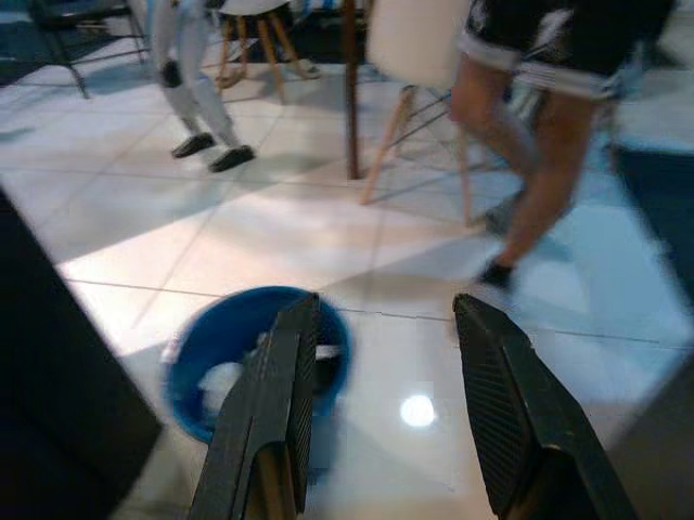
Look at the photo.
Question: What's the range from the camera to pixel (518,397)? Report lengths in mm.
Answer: It's 74 mm away.

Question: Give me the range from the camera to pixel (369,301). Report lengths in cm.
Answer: The depth is 111.9 cm.

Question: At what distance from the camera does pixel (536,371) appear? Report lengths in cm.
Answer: About 7.8 cm from the camera.

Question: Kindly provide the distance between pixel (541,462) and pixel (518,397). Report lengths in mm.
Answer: 10 mm or so.

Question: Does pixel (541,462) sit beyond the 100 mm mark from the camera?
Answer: nope

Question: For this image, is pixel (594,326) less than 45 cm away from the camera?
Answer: nope

